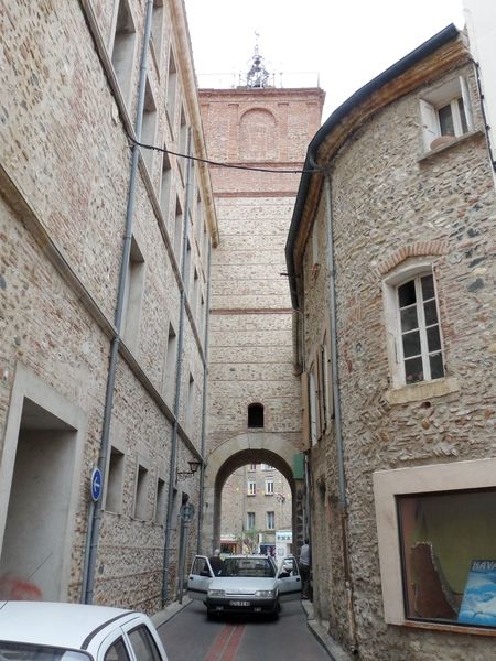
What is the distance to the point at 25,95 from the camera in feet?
18.6

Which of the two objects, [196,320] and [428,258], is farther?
[196,320]

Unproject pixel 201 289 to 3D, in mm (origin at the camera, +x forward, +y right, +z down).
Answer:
(20609, -1606, -1417)

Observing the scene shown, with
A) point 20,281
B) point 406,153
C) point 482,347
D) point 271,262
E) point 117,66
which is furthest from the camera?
point 271,262

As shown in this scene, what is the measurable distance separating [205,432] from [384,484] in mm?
14023

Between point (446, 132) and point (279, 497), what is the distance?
4068 centimetres

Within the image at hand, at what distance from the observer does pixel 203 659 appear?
838 centimetres

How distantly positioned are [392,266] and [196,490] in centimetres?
1292

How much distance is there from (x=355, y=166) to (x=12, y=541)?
7.00 meters

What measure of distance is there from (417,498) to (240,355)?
15.5 m

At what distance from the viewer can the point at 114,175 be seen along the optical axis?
28.8 feet

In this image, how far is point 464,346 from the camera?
6883mm

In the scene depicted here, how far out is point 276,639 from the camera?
33.2 ft

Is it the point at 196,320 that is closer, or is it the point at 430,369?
the point at 430,369

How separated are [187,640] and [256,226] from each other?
17.7 m

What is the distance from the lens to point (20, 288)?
5.55 meters

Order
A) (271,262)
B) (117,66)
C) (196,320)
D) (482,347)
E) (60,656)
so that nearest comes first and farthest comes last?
(60,656) → (482,347) → (117,66) → (196,320) → (271,262)

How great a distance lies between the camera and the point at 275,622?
1220 centimetres

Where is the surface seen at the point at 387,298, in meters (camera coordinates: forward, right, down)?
(8.03, 1.86, -0.43)

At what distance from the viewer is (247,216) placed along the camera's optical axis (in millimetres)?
24984

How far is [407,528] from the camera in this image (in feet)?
23.1

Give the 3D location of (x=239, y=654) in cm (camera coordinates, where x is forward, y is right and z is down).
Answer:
(882, -12, 476)
